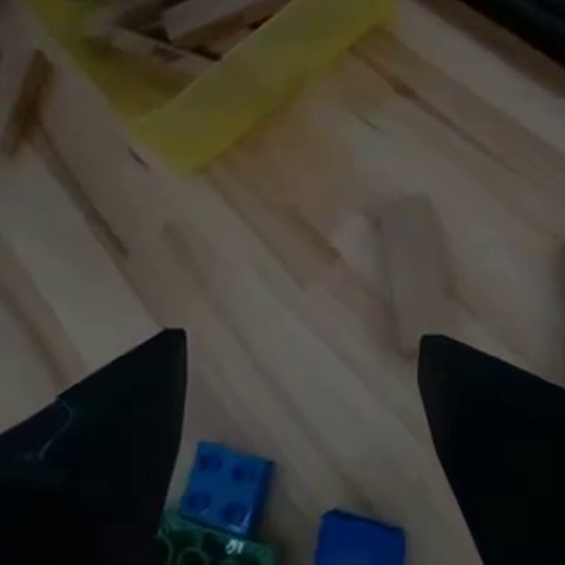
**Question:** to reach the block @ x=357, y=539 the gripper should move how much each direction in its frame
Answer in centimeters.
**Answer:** 2.8 to the right, then 11.9 down, then 6.5 forward

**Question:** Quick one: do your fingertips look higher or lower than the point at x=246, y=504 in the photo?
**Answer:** higher

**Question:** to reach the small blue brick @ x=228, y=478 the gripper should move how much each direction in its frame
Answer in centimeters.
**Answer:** 2.2 to the left, then 12.0 down, then 9.8 forward

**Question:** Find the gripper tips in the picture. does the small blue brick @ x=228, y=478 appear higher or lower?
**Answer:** lower

